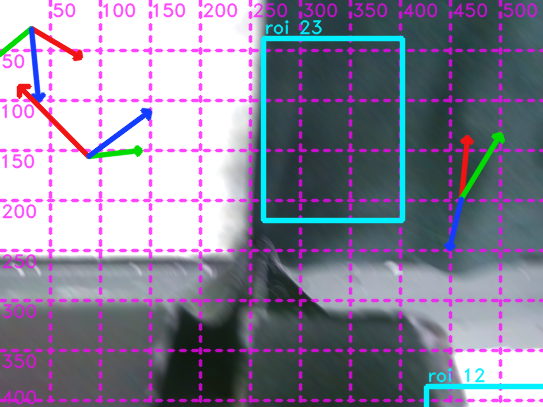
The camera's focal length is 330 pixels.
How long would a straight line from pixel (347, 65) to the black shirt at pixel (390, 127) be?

31 mm

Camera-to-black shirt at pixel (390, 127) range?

126 mm

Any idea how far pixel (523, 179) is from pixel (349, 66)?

103 mm

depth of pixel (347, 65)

110 mm

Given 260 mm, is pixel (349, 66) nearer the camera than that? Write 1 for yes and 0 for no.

1

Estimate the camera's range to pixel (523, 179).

149 mm

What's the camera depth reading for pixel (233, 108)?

114 mm

